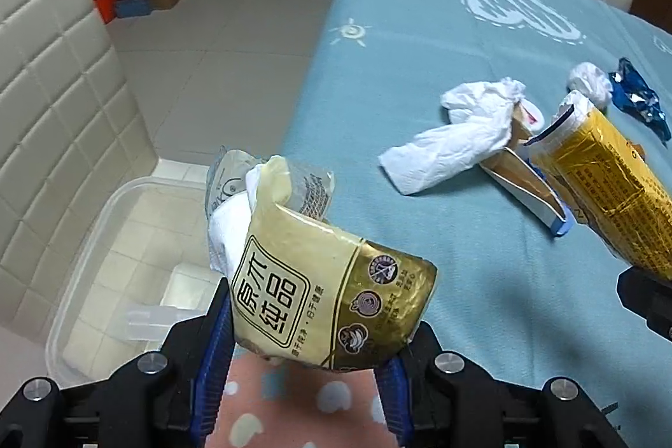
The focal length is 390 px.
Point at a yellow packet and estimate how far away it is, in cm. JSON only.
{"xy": [321, 295], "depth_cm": 8.4}
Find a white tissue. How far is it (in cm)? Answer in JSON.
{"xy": [586, 77], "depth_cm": 27.0}
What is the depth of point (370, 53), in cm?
32.7
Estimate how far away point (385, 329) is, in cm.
8.0
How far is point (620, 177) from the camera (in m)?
0.102
